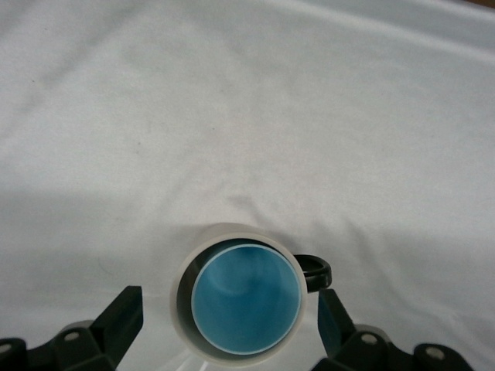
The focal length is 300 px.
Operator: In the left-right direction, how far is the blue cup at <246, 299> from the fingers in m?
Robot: 0.007 metres right
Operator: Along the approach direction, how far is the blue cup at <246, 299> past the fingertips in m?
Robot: 0.095 metres
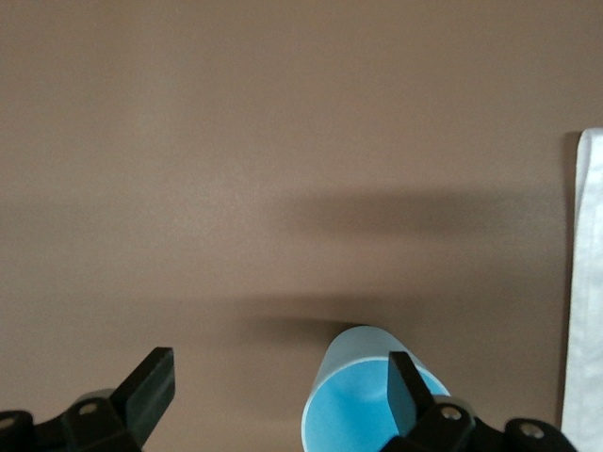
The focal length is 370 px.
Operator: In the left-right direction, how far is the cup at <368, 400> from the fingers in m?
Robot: 0.055 metres right
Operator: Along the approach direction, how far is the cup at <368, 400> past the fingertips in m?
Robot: 0.086 metres
